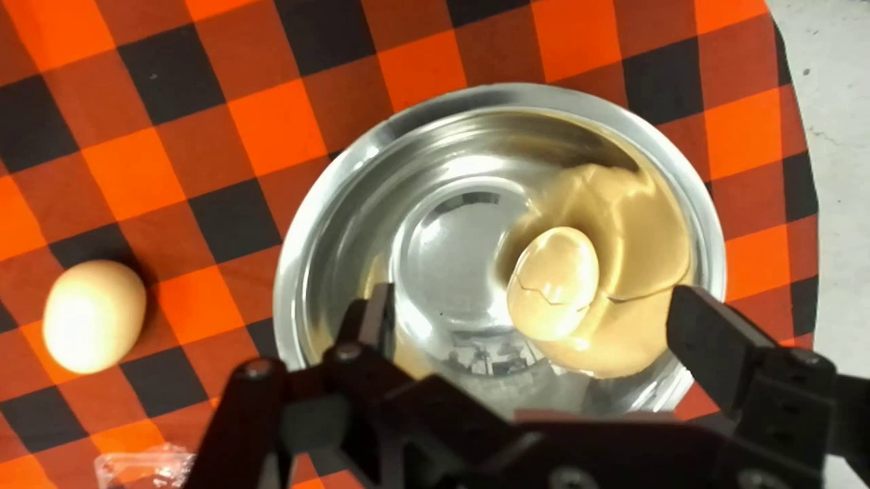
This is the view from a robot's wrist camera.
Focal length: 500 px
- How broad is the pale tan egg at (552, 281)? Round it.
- 5 cm
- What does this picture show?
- It shows a black gripper over a metal bowl holding a cracked egg, with a second egg beside it on a checked cloth.
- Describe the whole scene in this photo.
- A shiny metal bowl sits on an orange-red and black checked cloth, with a cracked tan egg inside it and another tan egg on the cloth to the left. Dark gripper fingers reach in from the bottom of the view, and a bit of clear plastic lies at the lower left. A pale grey surface shows along the right edge.
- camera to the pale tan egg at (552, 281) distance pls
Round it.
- 27 cm
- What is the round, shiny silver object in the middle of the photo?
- A metal bowl
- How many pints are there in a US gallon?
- There are 8 pints in a US gallon.
